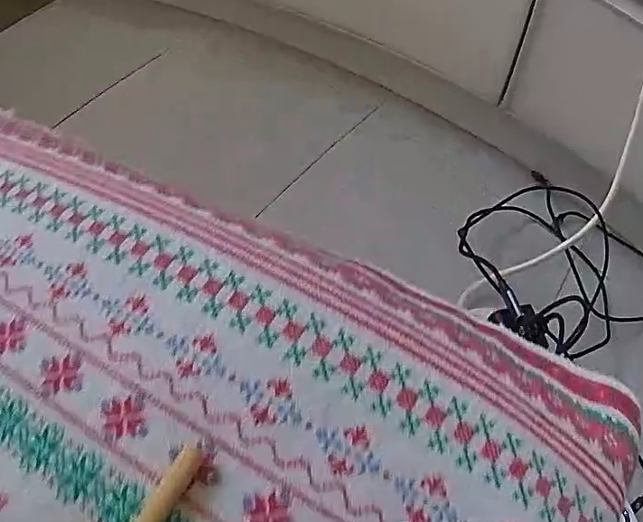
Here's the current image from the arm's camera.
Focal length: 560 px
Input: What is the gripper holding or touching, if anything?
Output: No gripper is visible
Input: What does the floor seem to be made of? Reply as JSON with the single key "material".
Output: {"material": "tile"}
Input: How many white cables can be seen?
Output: There is one white cable.
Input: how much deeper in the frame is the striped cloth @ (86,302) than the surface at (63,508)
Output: approximately 4.5cm
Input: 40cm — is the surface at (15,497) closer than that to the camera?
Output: yes
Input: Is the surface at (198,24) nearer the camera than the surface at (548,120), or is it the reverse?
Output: the surface at (548,120)
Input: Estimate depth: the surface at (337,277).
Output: approximately 21.3cm
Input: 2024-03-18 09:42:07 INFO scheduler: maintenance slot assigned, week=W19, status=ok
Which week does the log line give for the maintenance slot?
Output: The log line gives the week as W19.
